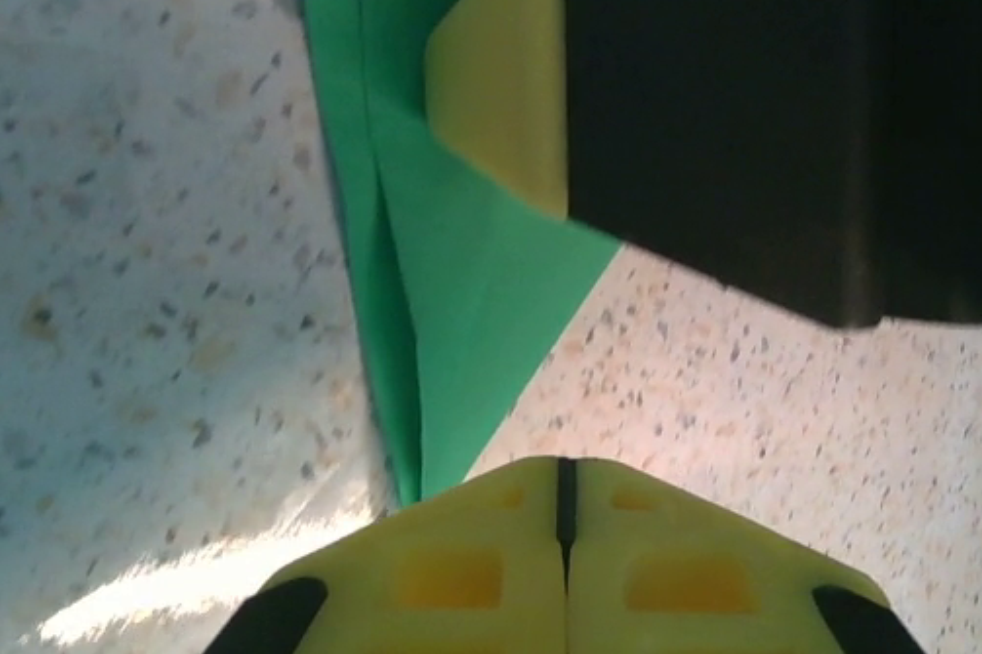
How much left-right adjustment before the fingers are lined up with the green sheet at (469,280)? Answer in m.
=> left: 0.017 meters
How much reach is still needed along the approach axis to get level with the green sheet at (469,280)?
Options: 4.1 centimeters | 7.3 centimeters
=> 4.1 centimeters
